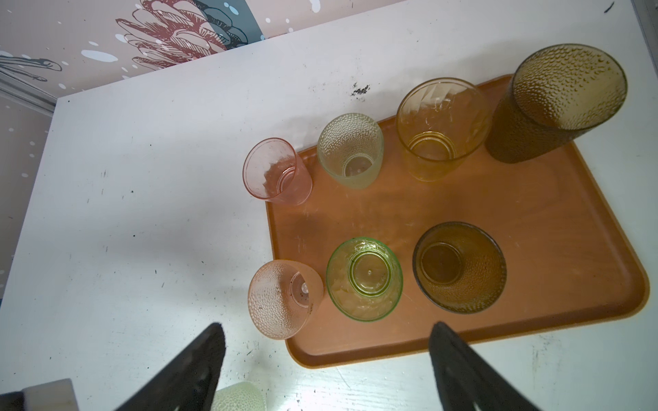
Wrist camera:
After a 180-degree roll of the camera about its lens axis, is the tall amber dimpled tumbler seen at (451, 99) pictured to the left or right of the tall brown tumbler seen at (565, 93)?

right

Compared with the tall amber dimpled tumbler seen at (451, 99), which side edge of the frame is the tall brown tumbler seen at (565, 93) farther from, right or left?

left

